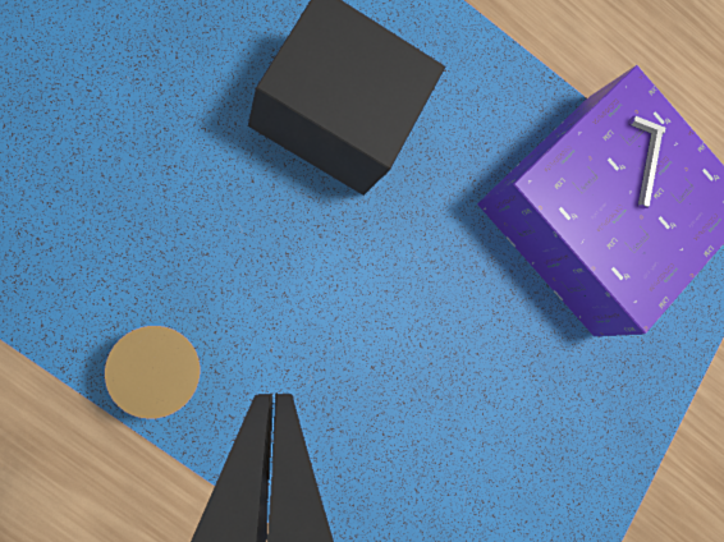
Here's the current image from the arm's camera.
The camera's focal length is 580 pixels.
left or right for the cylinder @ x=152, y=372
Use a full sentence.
For alignment with the cylinder @ x=152, y=372, the direction of travel is left.
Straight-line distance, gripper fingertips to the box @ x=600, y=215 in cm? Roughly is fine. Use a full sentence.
The gap from the gripper tips to the box @ x=600, y=215 is around 31 centimetres.
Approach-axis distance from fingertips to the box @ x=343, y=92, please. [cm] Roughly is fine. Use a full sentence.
The forward distance from the fingertips along the tool axis to the box @ x=343, y=92 is 24 centimetres.
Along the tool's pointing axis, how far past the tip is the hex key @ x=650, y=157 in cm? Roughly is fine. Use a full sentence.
Looking down the gripper's axis, the fingertips are behind the hex key @ x=650, y=157 by 25 centimetres.
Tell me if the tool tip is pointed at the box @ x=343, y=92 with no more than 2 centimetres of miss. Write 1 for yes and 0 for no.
0
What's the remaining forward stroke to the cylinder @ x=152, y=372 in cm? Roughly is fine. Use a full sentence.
The cylinder @ x=152, y=372 lies ahead of the gripper tips, along the gripper axis, by 13 centimetres.
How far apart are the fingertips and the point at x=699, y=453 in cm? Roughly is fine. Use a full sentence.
Measured at the fingertips, my distance to the point at x=699, y=453 is 41 centimetres.
